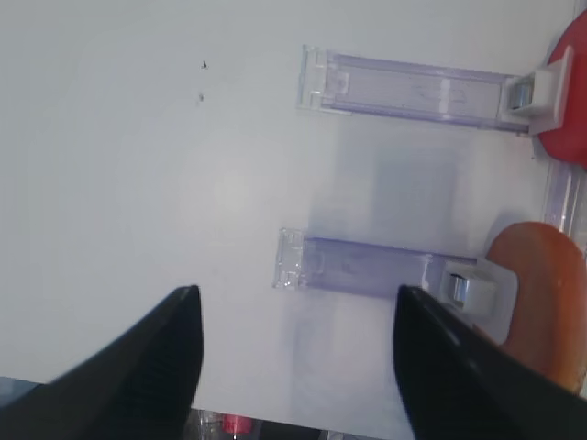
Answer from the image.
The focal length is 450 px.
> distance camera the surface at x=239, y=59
28.9 centimetres
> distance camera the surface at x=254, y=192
29.3 centimetres
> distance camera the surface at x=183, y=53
29.1 centimetres
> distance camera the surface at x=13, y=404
6.5 centimetres
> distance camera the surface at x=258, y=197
29.3 centimetres
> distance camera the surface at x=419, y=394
10.1 centimetres
